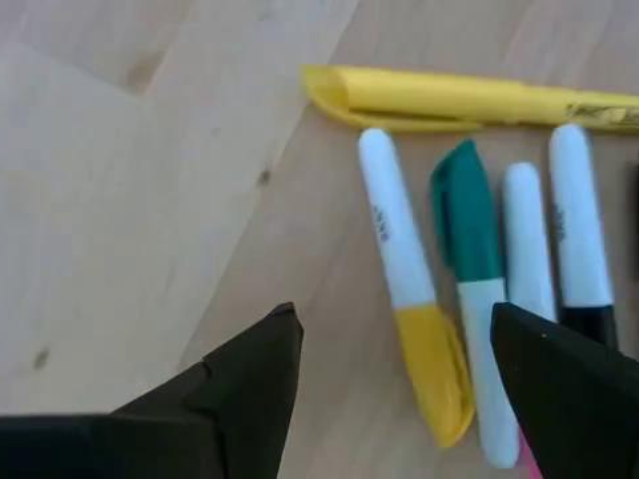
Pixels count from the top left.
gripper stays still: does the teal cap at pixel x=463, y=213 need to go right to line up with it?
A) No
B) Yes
A
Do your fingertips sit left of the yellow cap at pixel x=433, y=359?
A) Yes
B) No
A
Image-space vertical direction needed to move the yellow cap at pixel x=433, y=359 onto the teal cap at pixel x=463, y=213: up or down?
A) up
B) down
A
